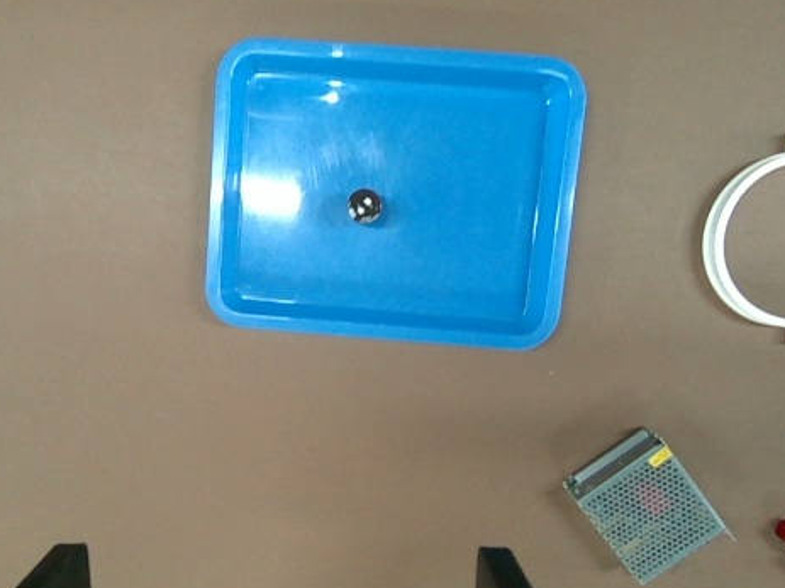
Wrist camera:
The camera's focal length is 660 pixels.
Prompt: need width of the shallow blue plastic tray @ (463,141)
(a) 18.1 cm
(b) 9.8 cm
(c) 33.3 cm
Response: c

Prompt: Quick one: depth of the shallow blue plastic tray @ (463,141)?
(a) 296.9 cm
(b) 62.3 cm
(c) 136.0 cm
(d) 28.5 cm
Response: b

